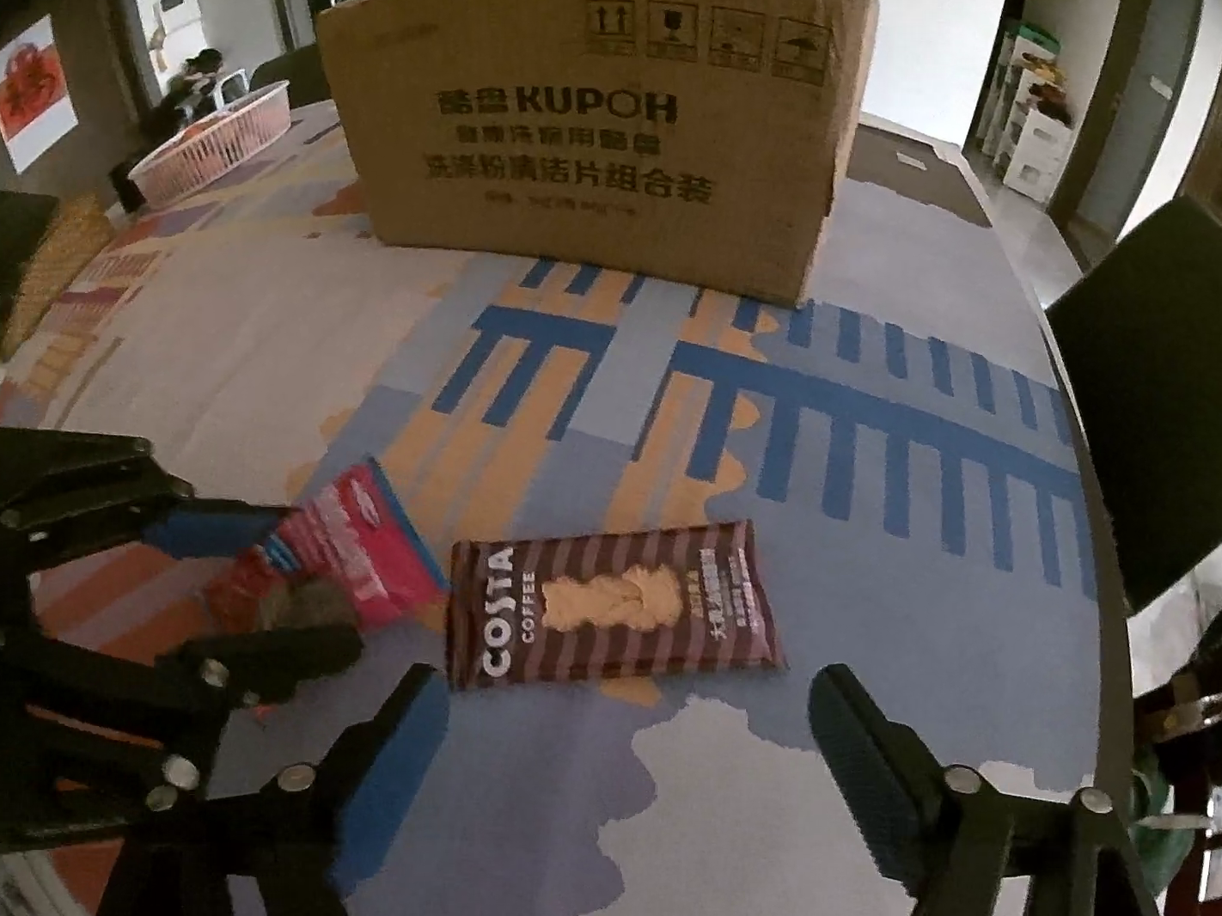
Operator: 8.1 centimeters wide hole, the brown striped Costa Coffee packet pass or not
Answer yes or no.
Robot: Yes
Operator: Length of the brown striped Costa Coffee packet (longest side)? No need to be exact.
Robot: close to 9 centimeters
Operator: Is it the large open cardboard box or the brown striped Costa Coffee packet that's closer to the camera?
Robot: The brown striped Costa Coffee packet is nearer.
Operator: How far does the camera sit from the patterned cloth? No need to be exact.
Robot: It's roughly 13 centimeters from the lens.
